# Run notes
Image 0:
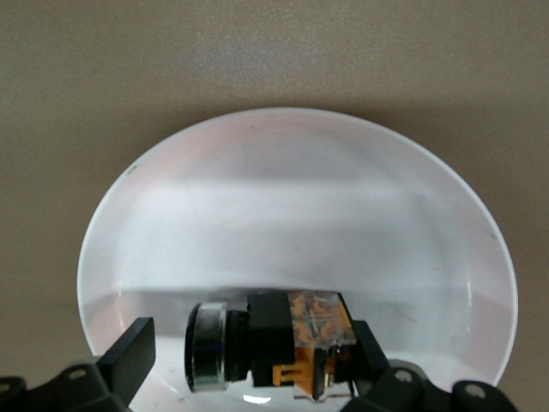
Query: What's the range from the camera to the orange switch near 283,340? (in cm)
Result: about 12.5 cm
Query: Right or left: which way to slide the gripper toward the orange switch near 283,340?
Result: right
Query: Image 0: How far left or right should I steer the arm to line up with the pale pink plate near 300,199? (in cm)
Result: right by 2.1 cm
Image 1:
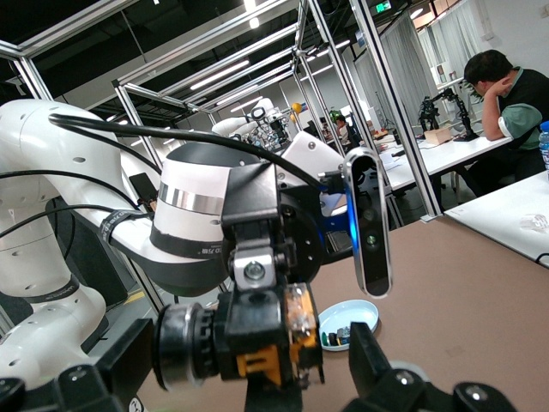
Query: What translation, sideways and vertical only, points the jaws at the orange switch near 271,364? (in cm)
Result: right by 0.8 cm, down by 0.3 cm
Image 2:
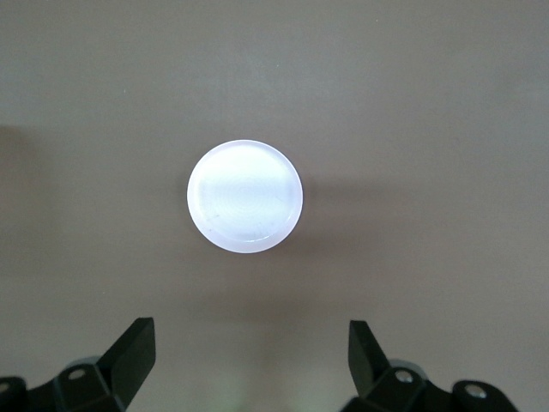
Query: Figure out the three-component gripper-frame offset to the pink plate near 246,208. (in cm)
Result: left by 3.6 cm, up by 1.3 cm, forward by 39.6 cm
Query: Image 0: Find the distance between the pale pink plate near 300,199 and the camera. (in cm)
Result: about 14.2 cm
